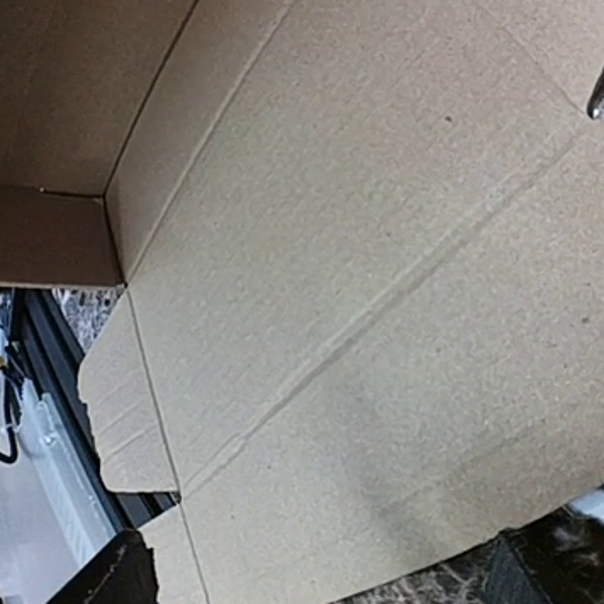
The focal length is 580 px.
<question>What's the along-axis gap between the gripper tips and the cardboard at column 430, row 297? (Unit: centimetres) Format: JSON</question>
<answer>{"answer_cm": 3.6}</answer>
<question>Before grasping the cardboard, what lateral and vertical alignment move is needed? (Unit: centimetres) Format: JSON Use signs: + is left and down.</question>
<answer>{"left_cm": -2.0, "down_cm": -3.4}</answer>
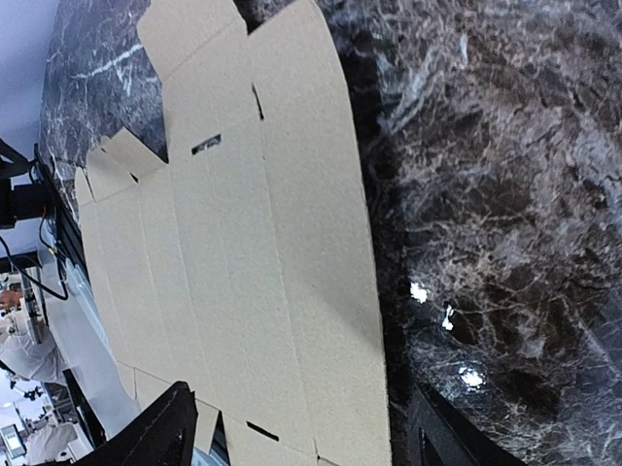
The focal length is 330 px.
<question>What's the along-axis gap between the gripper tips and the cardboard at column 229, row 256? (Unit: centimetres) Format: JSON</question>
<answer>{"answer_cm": 8.7}</answer>
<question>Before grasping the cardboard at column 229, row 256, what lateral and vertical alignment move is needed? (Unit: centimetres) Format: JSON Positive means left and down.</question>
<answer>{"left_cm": 3.8, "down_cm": -0.3}</answer>
